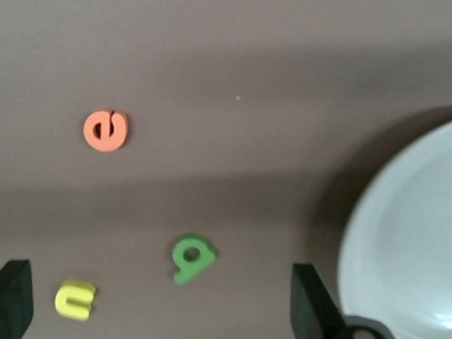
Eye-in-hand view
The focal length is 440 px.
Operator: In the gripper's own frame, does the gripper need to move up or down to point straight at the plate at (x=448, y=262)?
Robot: down
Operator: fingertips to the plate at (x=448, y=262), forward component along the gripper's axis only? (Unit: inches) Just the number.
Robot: 4.5
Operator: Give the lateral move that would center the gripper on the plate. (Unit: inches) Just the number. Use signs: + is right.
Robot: +7.0
